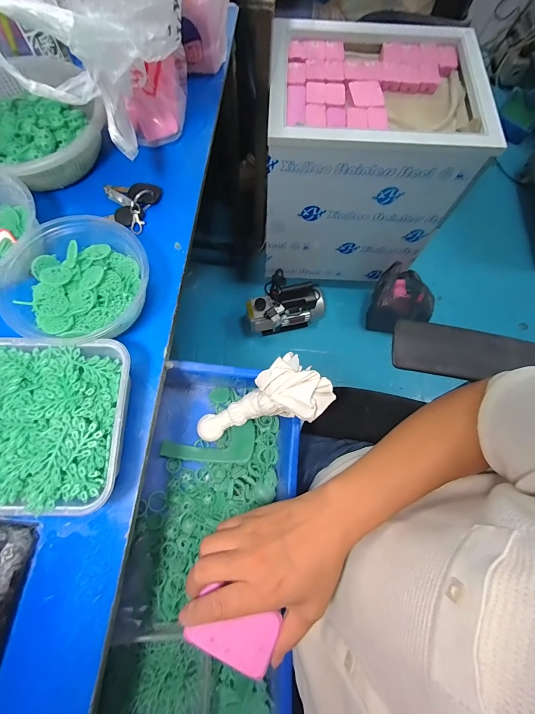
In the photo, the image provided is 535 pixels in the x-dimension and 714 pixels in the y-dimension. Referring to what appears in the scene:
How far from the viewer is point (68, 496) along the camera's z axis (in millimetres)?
248

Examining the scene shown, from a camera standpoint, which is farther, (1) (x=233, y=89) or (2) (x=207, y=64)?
(1) (x=233, y=89)

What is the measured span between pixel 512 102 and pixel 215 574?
218.9cm

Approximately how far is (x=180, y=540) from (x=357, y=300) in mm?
993

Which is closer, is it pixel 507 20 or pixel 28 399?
pixel 28 399

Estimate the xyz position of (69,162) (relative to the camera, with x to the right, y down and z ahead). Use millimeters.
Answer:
(-235, -231, 363)

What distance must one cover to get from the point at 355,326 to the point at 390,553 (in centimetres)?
97.9

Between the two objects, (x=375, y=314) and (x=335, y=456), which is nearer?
(x=335, y=456)

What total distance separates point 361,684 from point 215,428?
288 millimetres

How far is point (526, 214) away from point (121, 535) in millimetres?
1785

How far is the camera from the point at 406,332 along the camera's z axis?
40.9 centimetres

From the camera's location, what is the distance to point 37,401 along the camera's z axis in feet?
0.86

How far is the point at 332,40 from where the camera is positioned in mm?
764

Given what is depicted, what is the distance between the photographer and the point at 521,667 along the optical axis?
5.15 inches

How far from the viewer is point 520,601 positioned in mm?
141

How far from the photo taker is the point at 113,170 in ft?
1.33

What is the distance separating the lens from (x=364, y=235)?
0.92 meters

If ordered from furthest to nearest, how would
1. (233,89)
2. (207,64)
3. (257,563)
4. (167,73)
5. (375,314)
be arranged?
(375,314) > (233,89) > (207,64) > (167,73) > (257,563)

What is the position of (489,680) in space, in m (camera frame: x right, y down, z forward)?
(0.099, 0.144, 0.136)

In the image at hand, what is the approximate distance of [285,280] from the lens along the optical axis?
1.20 m

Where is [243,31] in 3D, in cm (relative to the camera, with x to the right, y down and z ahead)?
(-4.7, -62.3, 58.5)

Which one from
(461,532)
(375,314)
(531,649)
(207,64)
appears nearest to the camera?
(531,649)

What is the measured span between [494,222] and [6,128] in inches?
66.53
